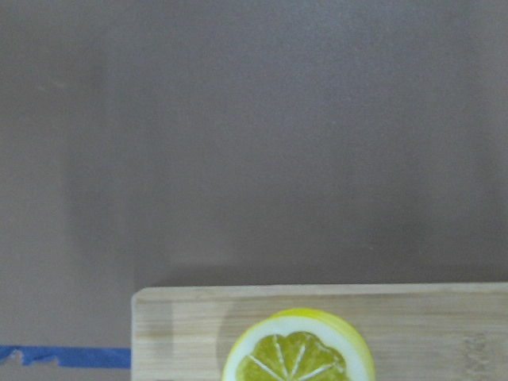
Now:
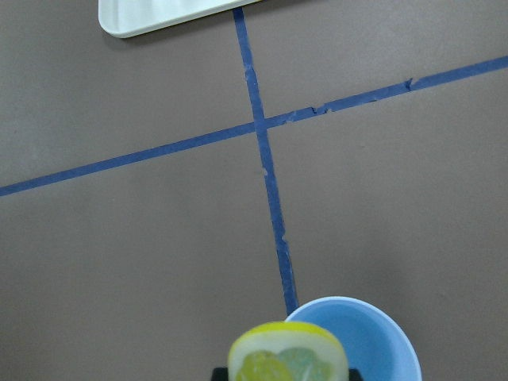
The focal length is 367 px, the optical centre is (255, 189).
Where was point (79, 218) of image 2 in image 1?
out of view
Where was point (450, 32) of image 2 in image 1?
out of view
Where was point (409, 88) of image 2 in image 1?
out of view
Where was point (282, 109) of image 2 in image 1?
out of view
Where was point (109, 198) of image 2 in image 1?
out of view
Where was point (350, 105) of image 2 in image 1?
out of view
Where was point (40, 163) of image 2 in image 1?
out of view
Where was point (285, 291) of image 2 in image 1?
out of view
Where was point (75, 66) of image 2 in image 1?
out of view
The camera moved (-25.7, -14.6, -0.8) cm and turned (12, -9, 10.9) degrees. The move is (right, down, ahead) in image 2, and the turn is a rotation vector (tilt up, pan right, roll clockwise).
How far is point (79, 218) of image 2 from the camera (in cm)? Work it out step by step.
In image 1: out of view, so can't triangulate
Depth by eye ≈ 34.7 cm
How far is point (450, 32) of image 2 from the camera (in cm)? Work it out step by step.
In image 1: out of view, so can't triangulate
Depth by eye ≈ 30.6 cm
